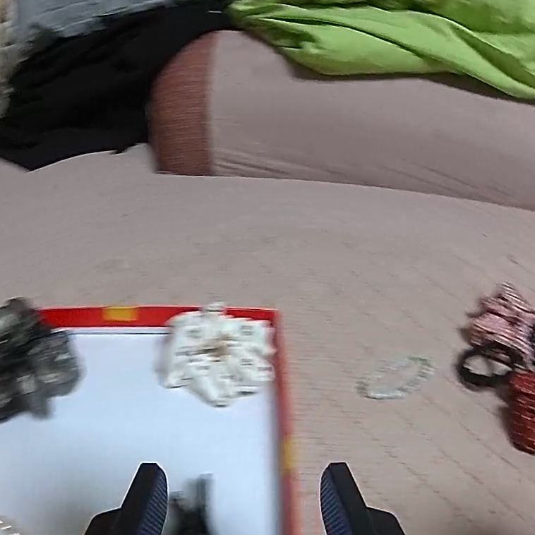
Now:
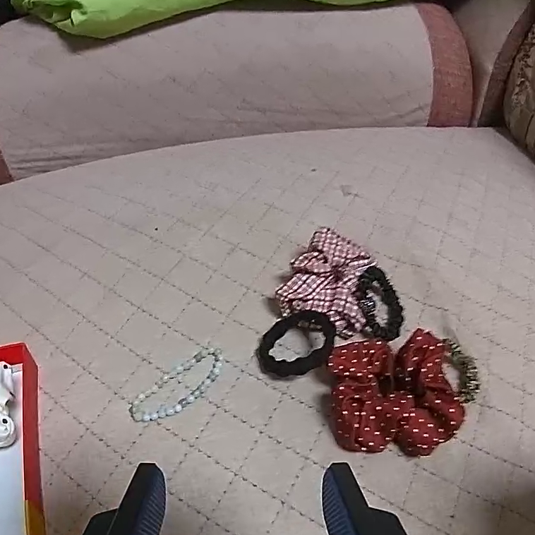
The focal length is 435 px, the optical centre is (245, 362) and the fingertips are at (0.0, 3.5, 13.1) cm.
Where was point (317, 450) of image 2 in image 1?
[498, 445]
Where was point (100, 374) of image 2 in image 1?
[332, 354]
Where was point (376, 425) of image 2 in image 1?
out of view
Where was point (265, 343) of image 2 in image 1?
[461, 360]
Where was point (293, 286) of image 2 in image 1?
[484, 321]
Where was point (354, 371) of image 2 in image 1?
[528, 391]
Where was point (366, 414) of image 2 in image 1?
out of view
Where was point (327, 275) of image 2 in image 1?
[509, 319]
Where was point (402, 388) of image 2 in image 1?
out of view
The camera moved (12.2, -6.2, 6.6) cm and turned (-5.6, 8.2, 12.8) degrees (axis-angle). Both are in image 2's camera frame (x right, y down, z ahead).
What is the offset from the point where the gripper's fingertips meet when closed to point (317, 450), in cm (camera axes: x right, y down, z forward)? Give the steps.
Match in image 1: (498, 445)
Lens distortion: too large to triangulate
Estimated depth ≈ 27.4 cm
Right of the camera ≈ 4.6 cm
Down from the camera ≈ 5.7 cm
Offset = (right, down, depth) - fingertips = (4.6, 5.7, 27.4) - (0.0, 3.5, 13.1) = (4.6, 2.2, 14.3) cm
Is that point where the fingertips would close? no
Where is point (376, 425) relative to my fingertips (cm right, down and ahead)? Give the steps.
Match in image 1: out of view, so can't triangulate
Estimated depth ≈ 25.8 cm
Right of the camera ≈ 8.1 cm
Down from the camera ≈ 3.9 cm
Offset = (right, down, depth) - fingertips = (8.1, 3.9, 25.8) - (0.0, 3.5, 13.1) = (8.1, 0.4, 12.7) cm
Is that point where the fingertips would close? no
